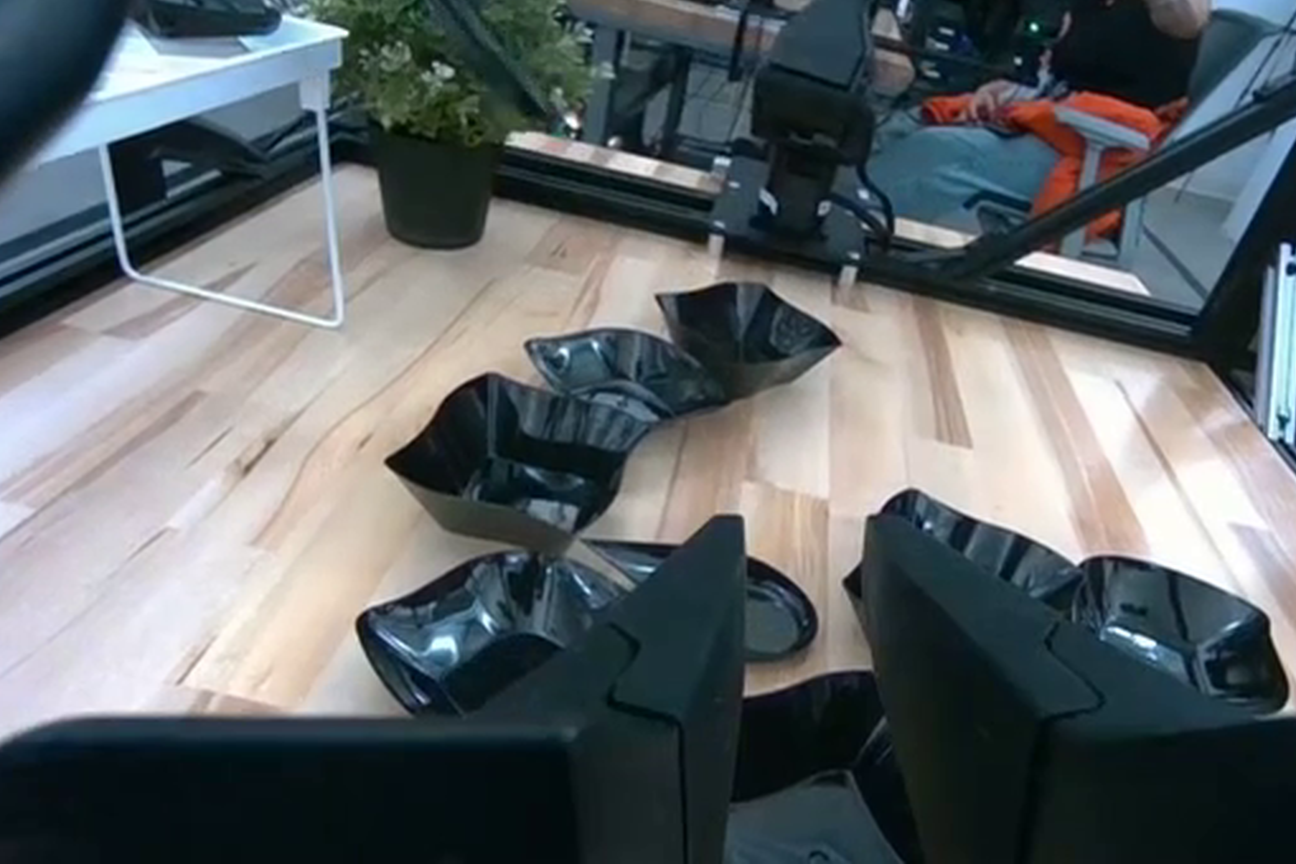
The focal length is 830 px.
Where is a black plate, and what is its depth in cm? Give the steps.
Pixel: (512, 466)
Edge pixels: (420, 437), (615, 493)
Size in the image = sqrt((615 - 420)^2 + (493 - 437)^2) = 203 px
Real size: about 8.8 cm
Distance from the camera = focal length * real size / size in the image = 830 * 8.8 / 203 = 36.0 cm
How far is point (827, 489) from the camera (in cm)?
42.1
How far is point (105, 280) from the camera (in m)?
0.446
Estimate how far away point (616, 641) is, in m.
0.070
